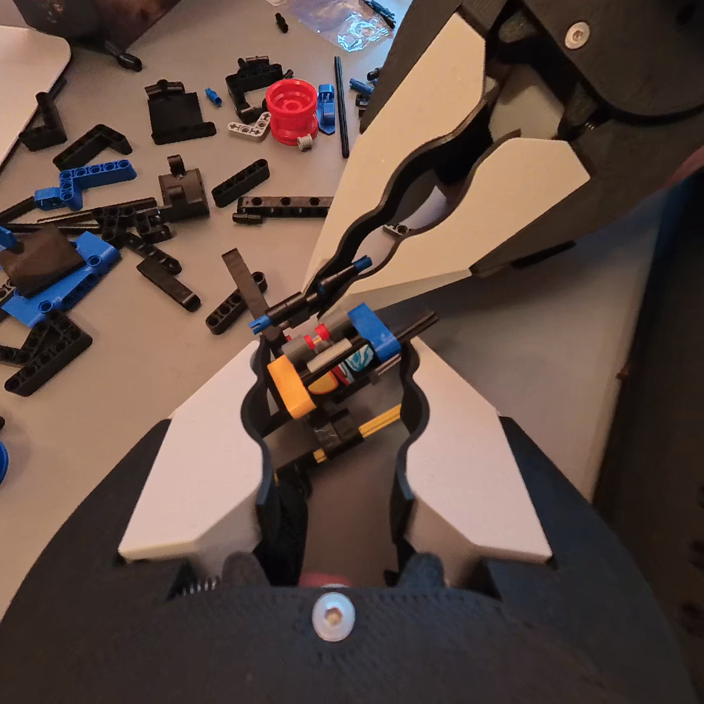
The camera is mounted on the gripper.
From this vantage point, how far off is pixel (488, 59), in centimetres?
12.3 centimetres
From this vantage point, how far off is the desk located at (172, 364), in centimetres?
16.5 centimetres
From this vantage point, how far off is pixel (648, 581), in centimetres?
12.4 centimetres
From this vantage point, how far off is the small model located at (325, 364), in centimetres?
11.2 centimetres
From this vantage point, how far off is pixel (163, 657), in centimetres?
4.1 centimetres
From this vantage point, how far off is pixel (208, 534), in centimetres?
6.0 centimetres
